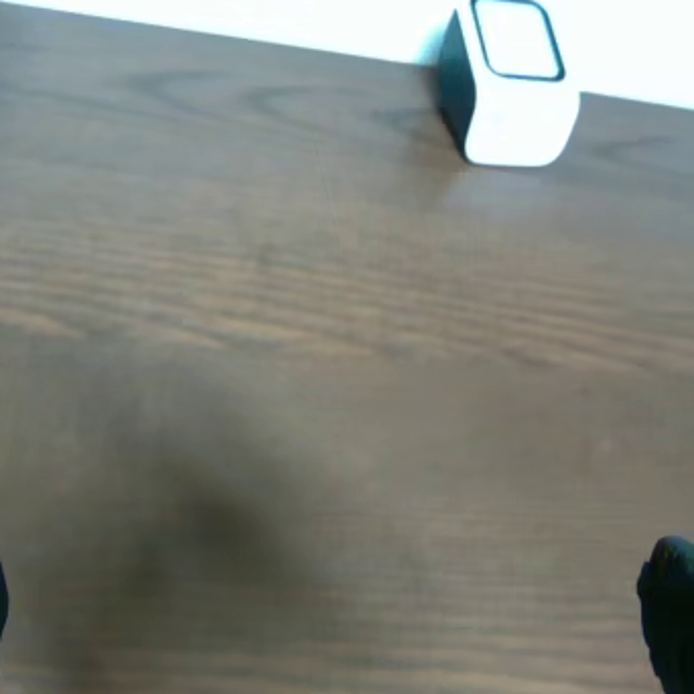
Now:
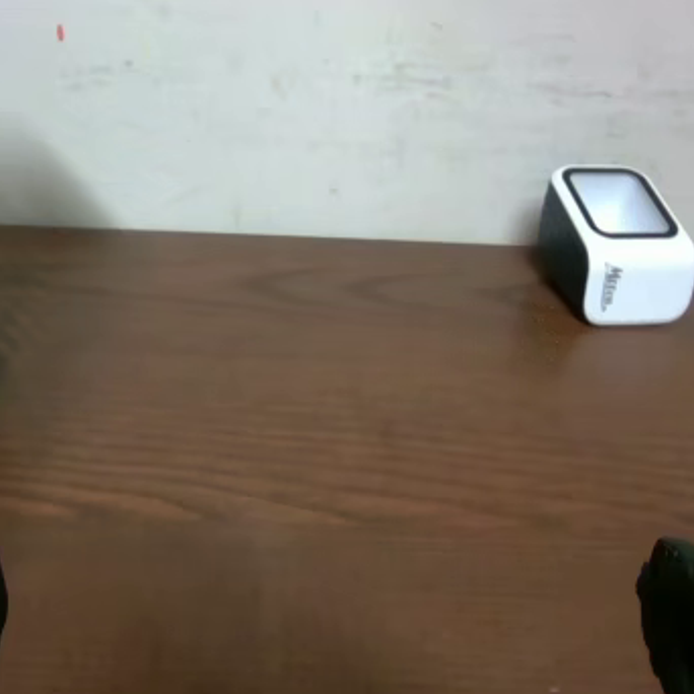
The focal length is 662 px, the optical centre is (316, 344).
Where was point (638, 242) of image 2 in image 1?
[526, 84]
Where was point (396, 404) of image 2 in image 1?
[276, 232]
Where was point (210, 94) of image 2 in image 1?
out of view
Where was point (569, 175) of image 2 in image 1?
[475, 1]
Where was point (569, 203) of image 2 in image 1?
[469, 34]
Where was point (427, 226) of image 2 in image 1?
[330, 33]
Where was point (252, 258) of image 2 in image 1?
[142, 52]
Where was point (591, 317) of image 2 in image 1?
[471, 157]
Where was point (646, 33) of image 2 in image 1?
out of view
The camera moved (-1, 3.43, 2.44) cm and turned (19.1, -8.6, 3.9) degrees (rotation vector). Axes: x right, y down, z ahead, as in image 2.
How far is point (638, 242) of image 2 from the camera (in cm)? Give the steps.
Same point in image 1: (526, 84)
Lens distortion: small
Without the rotation = (526, 84) rotated by (-19.1, 8.6, -3.9) degrees = (611, 293)
Parallax in y = 293 - 242 = 51 px
Pixels from centre = 293 - 344 = -51 px
Depth = (focal length * move down - pixels from centre * move ahead) / parallax = (662 * 3.43 - (-51) * 2.44) / 51 = (2270.66 - (-124.44)) / 51 = 2395.1 / 51 = 47.0 cm
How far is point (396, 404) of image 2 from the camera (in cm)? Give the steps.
Same point in image 1: (276, 232)
Lens distortion: small
Without the rotation = (276, 232) rotated by (-19.1, 8.6, -3.9) degrees = (376, 455)
Parallax in y = 455 - 404 = 51 px
Pixels from centre = 455 - 344 = 111 px
Depth = (focal length * move down - pixels from centre * move ahead) / parallax = (662 * 3.43 - 111 * 2.44) / 51 = (2270.66 - 270.84) / 51 = 1999.82 / 51 = 39.2 cm
